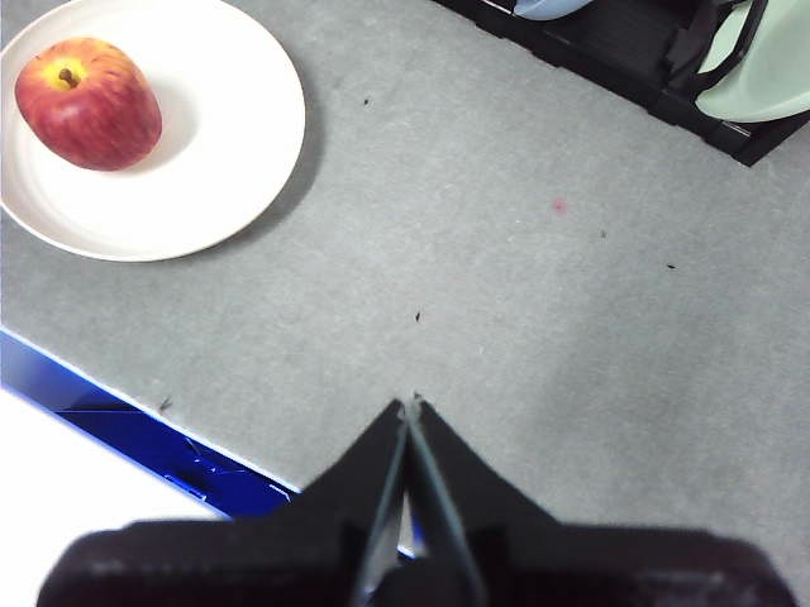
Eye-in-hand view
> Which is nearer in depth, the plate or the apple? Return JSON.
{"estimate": "apple"}
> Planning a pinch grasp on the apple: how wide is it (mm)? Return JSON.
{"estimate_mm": 67}
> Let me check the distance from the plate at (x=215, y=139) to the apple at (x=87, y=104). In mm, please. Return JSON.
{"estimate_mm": 93}
